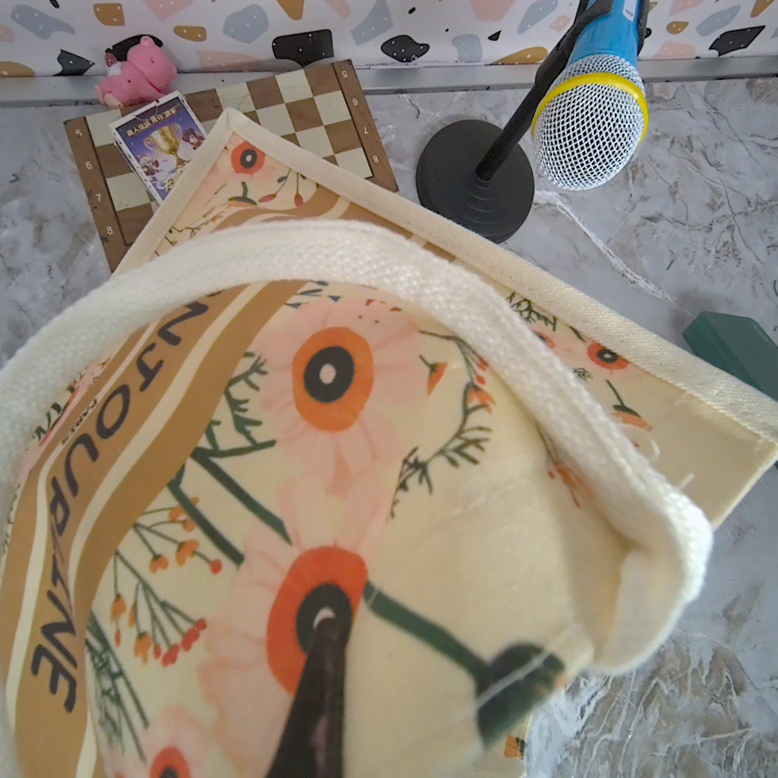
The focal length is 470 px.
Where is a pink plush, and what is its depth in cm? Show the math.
Position in the image: (139, 79)
Endpoints: (97, 92), (170, 60)
Size in the image = sqrt((170 - 97)**2 + (92 - 60)**2) = 80 px
Real size ~ 6.3 cm
Depth = focal length * real size / size in the image = 470 * 6.3 / 80 = 37.0 cm
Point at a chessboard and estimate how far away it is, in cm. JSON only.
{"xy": [306, 105], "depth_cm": 38.8}
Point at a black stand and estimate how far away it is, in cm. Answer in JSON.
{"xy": [472, 168], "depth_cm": 42.8}
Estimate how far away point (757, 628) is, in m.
0.437
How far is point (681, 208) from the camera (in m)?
0.489
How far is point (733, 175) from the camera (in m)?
0.510
